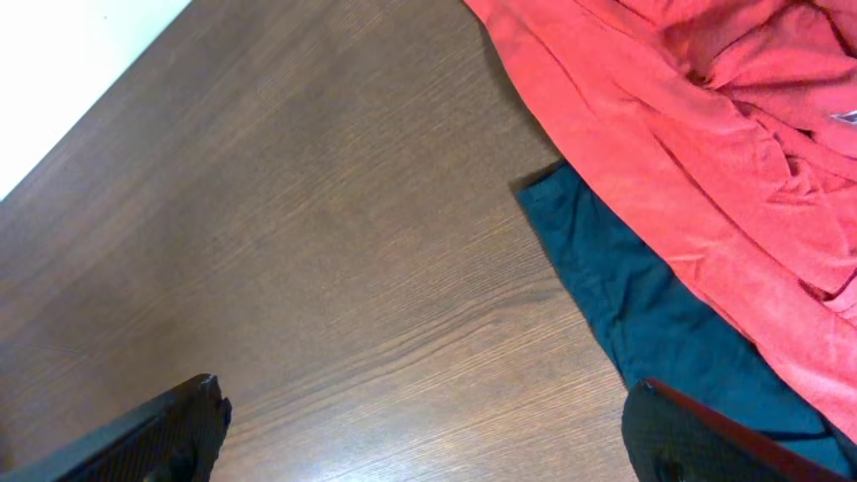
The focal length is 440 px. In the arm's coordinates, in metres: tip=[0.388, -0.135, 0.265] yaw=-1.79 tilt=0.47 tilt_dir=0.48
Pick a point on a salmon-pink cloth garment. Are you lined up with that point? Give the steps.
Salmon-pink cloth garment: pixel (688, 95)
Spot straight below the gripper: (529, 259)
Error right in the image ≈ 0.099 m
Error up in the image ≈ 0.112 m
Image right, in the arm's axes = (cos(yaw), sin(yaw)) = (cos(-1.79), sin(-1.79)) = (-0.217, -0.976)
Image up, in the arm's axes = (-sin(yaw), cos(yaw)) = (0.976, -0.217)
Move = error right × image right + error up × image up = 0.099 × (-0.217, -0.976) + 0.112 × (0.976, -0.217) = (0.088, -0.121) m
Target = tip + move = (0.388, -0.135) + (0.088, -0.121) = (0.476, -0.256) m
Distance to move = √(0.088² + (-0.121)²) = 0.150 m
Lined up (within 0.02 m)? 0.150 ≥ 0.02, so no
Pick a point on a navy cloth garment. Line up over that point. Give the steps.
Navy cloth garment: pixel (667, 340)
Spot straight below the gripper: (529, 259)
Error right in the image ≈ 0.100 m
Error up in the image ≈ -0.054 m
Image right, in the arm's axes = (cos(yaw), sin(yaw)) = (cos(-1.79), sin(-1.79)) = (-0.217, -0.976)
Image up, in the arm's axes = (-sin(yaw), cos(yaw)) = (0.976, -0.217)
Move = error right × image right + error up × image up = 0.100 × (-0.217, -0.976) + (-0.054) × (0.976, -0.217) = (-0.074, -0.086) m
Target = tip + move = (0.388, -0.135) + (-0.074, -0.086) = (0.314, -0.221) m
Distance to move = √((-0.074)² + (-0.086)²) = 0.113 m
Lined up already (within 0.02 m)? 0.113 ≥ 0.02, so no
